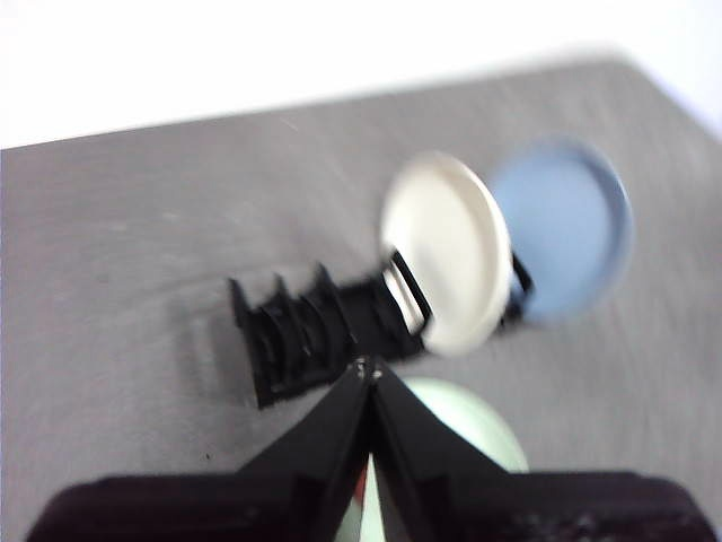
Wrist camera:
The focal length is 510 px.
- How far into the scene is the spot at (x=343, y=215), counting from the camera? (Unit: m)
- Around 0.727 m
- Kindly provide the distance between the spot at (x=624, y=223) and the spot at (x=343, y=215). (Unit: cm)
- Around 35.7 cm
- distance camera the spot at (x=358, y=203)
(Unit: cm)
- Around 74.4 cm
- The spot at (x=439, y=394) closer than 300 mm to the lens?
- No
